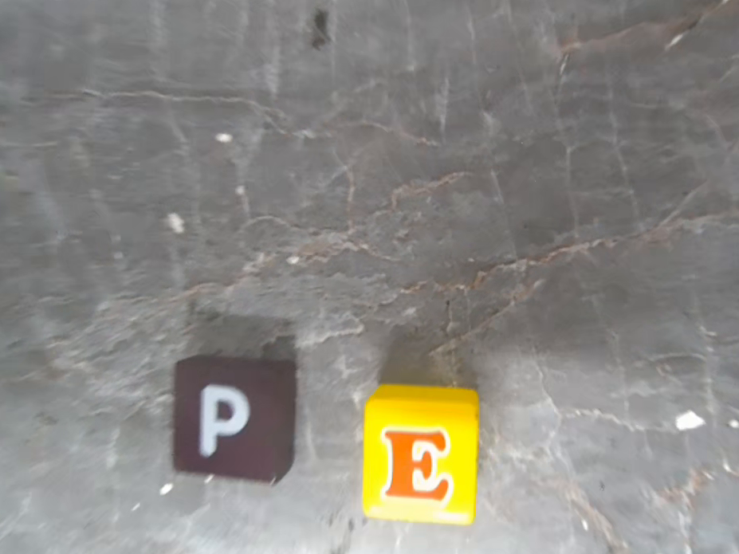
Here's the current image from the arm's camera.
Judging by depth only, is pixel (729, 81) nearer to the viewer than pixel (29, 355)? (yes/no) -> yes
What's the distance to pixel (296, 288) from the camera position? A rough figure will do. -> 0.16 m
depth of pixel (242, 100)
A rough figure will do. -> 0.16 m
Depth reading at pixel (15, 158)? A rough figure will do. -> 0.17 m
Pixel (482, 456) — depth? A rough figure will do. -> 0.15 m
